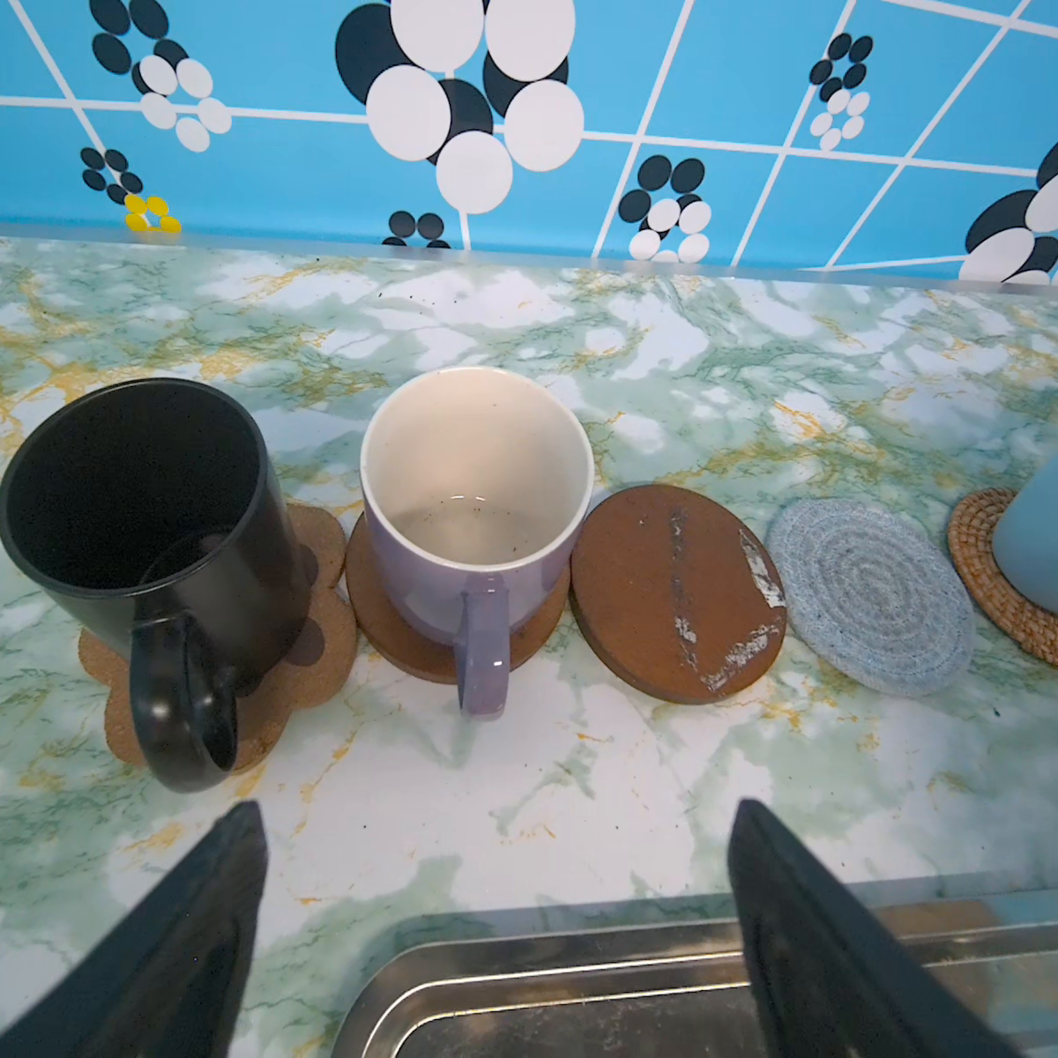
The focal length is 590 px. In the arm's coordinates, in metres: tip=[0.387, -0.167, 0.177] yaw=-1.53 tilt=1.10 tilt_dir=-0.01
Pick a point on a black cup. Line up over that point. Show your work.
Black cup: at (143, 516)
Spot straight below the gripper: (441, 904)
Error right in the image: about -0.133 m
Error up in the image: about 0.125 m
Image right, in the arm's axes = (cos(yaw), sin(yaw)) = (cos(-1.53), sin(-1.53)) = (0.041, -0.999)
Image up, in the arm's axes = (-sin(yaw), cos(yaw)) = (0.999, 0.041)
Move = error right * image right + error up * image up = -0.133 * (0.041, -0.999) + 0.125 * (0.999, 0.041) = (0.119, 0.138) m
Target = tip + move = (0.387, -0.167) + (0.119, 0.138) = (0.506, -0.029) m
Length of the move = sqrt(0.119^2 + 0.138^2) = 0.182 m
Lined up before moving (within 0.02 m)? 0.182 >= 0.02, so no
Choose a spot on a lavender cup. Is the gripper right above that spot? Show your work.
Lavender cup: at (478, 453)
Spot straight below the gripper: (441, 904)
Error right in the image: about 0.007 m
Error up in the image: about 0.160 m
Image right, in the arm's axes = (cos(yaw), sin(yaw)) = (cos(-1.53), sin(-1.53)) = (0.041, -0.999)
Image up, in the arm's axes = (-sin(yaw), cos(yaw)) = (0.999, 0.041)
Move = error right * image right + error up * image up = 0.007 * (0.041, -0.999) + 0.160 * (0.999, 0.041) = (0.160, 0.000) m
Target = tip + move = (0.387, -0.167) + (0.160, 0.000) = (0.547, -0.167) m
Length of the move = sqrt(0.160^2 + 0.000^2) = 0.160 m
Lined up (within 0.02 m)? 0.160 >= 0.02, so no
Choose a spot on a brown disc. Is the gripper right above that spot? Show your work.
Brown disc: at (672, 570)
Spot straight below the gripper: (441, 904)
Error right in the image: about 0.110 m
Error up in the image: about 0.133 m
Image right, in the arm's axes = (cos(yaw), sin(yaw)) = (cos(-1.53), sin(-1.53)) = (0.041, -0.999)
Image up, in the arm's axes = (-sin(yaw), cos(yaw)) = (0.999, 0.041)
Move = error right * image right + error up * image up = 0.110 * (0.041, -0.999) + 0.133 * (0.999, 0.041) = (0.137, -0.104) m
Target = tip + move = (0.387, -0.167) + (0.137, -0.104) = (0.524, -0.271) m
Length of the move = sqrt(0.137^2 + (-0.104)^2) = 0.172 m
Lined up (within 0.02 m)? 0.172 >= 0.02, so no
